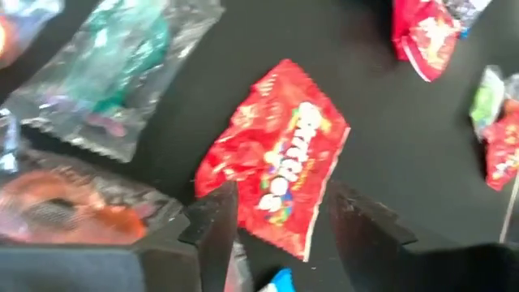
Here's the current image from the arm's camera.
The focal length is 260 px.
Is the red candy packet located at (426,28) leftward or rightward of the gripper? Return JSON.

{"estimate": "right"}

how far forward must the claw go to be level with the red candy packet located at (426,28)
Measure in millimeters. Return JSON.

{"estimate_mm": 90}

